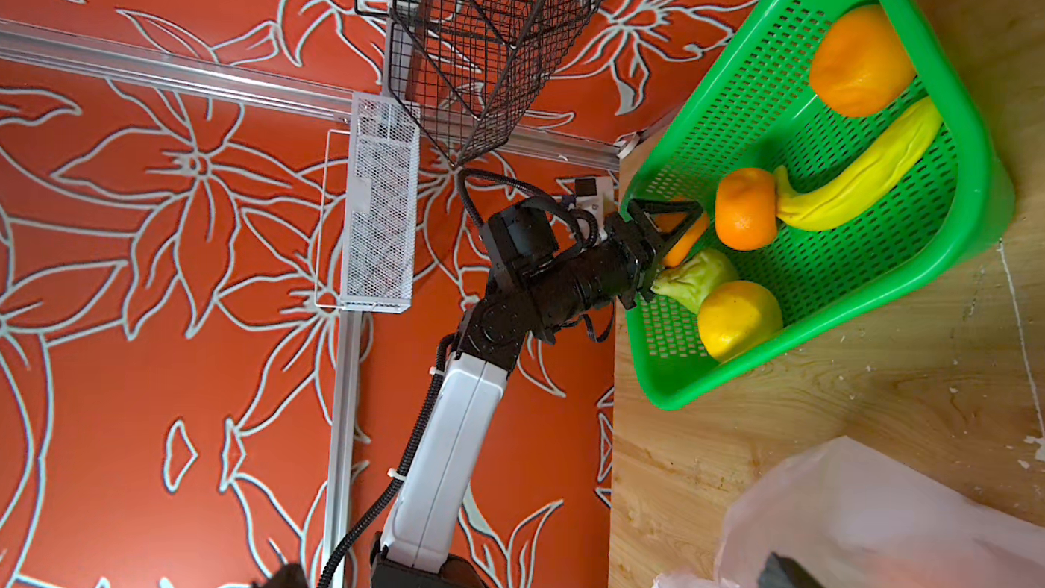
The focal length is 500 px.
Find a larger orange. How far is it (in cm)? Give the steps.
Pixel: (861, 72)
Opposite edges: (833, 24), (881, 109)
Apparent size = √((881 − 833)² + (109 − 24)²) = 98 px
Actual size ≈ 7.3 cm
Distance from the camera = focal length × actual size / apparent size = 500 × 7.3 / 98 = 37.2 cm
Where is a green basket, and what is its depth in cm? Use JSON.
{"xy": [756, 118], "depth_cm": 50.6}
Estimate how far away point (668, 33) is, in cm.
58.6
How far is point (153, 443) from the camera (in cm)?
65.4
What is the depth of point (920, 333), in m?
0.38
